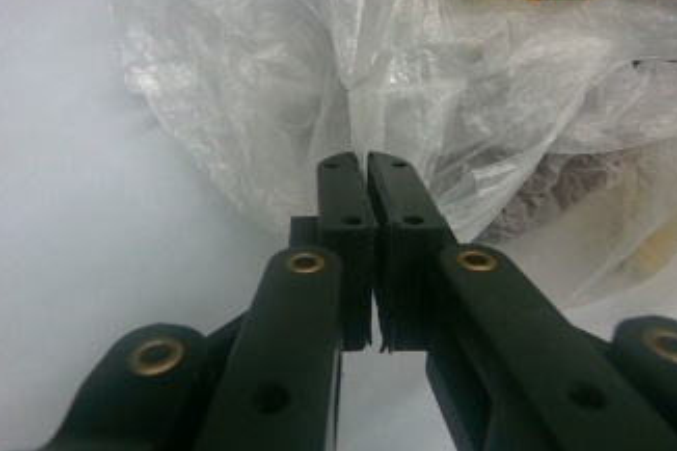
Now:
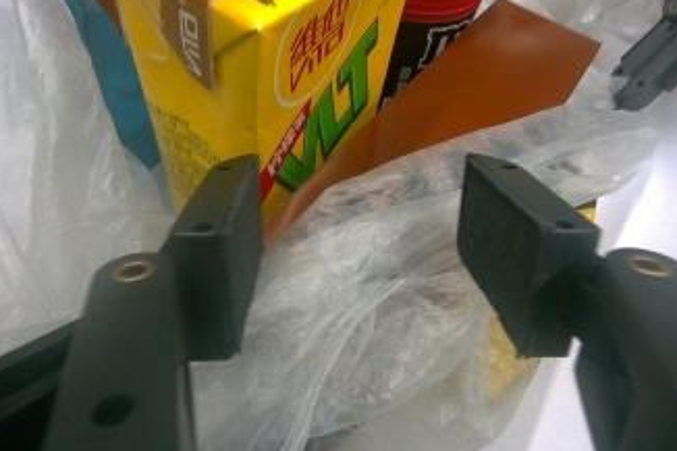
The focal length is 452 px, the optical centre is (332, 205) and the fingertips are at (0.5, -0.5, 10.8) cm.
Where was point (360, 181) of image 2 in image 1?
[641, 11]
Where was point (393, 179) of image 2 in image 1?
[655, 17]
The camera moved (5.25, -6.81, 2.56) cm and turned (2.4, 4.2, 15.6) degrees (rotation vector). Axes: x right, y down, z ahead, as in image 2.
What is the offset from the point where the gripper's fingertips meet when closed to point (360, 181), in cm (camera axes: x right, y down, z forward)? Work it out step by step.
Match in image 1: (641, 11)
Lens distortion: small
With the camera's turn undone = (641, 11) rotated by (-2.4, -4.2, -15.6) degrees = (534, -26)
Disparity in y = -26 - 181 = -207 px
Pixels from centre = -26 - 205 = -231 px
Depth = (focal length × move down - pixels from centre × move ahead) / disparity = (452 × (-6.81) - (-231) × 2.56) / (-207) = (-3078.12 - (-591.36)) / (-207) = -2486.76 / (-207) = 12.0 cm
Right of the camera = (x - centre x) × depth / focal length = (360 - 332) × 12.0 / 452 = 0.7 cm
Down from the camera = (y - centre y) × depth / focal length = (181 - 205) × 12.0 / 452 = -0.6 cm
Offset = (right, down, depth) - fingertips = (0.7, -0.6, 12.0) - (0.5, -0.5, 10.8) = (0.2, -0.1, 1.2) cm
Between the fingers? maybe
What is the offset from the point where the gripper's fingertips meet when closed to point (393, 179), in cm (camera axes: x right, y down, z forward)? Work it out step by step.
Match in image 1: (655, 17)
Lens distortion: small
With the camera's turn undone = (655, 17) rotated by (-2.4, -4.2, -15.6) degrees = (547, -24)
Disparity in y = -24 - 179 = -203 px
Pixels from centre = -24 - 205 = -229 px
Depth = (focal length × move down - pixels from centre × move ahead) / disparity = (452 × (-6.81) - (-229) × 2.56) / (-203) = (-3078.12 - (-586.24)) / (-203) = -2491.88 / (-203) = 12.3 cm
Right of the camera = (x - centre x) × depth / focal length = (393 - 332) × 12.3 / 452 = 1.7 cm
Down from the camera = (y - centre y) × depth / focal length = (179 - 205) × 12.3 / 452 = -0.7 cm
Offset = (right, down, depth) - fingertips = (1.7, -0.7, 12.3) - (0.5, -0.5, 10.8) = (1.2, -0.2, 1.5) cm
Between the fingers? no
